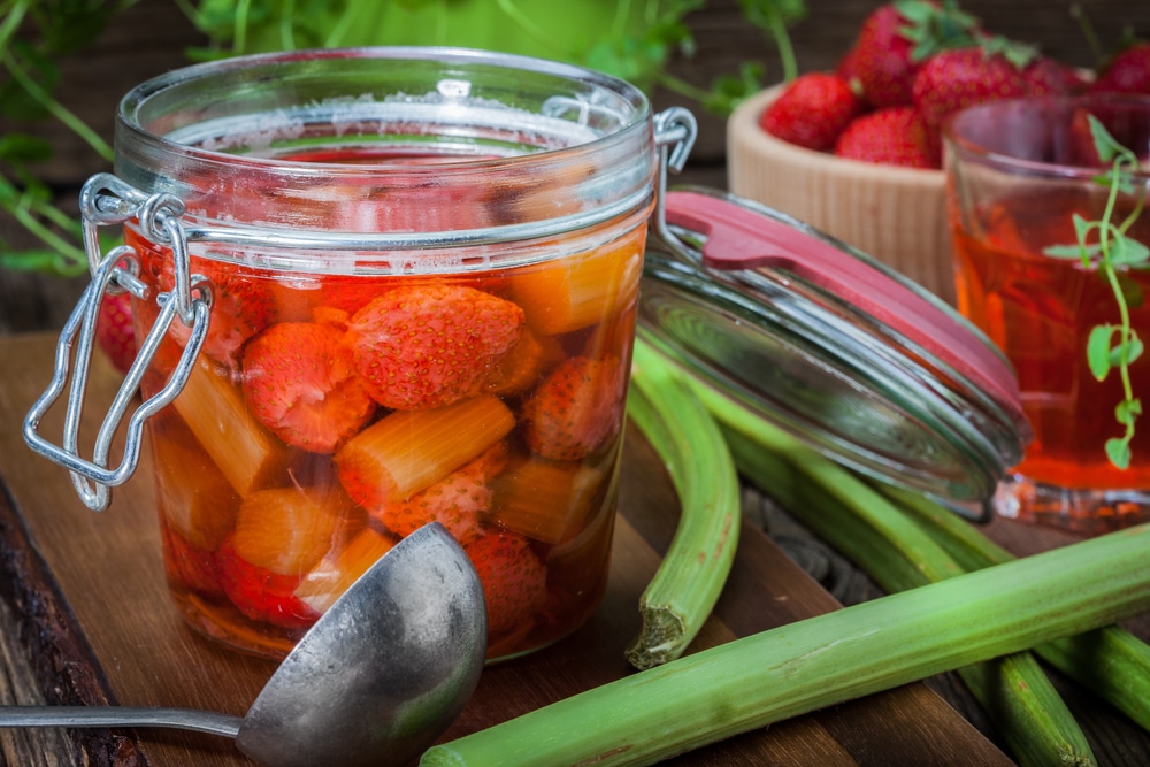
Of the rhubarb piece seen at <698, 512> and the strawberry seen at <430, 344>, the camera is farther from the rhubarb piece.
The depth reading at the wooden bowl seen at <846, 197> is 22 inches.
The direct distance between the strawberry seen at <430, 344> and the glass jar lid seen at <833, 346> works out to 4 inches.
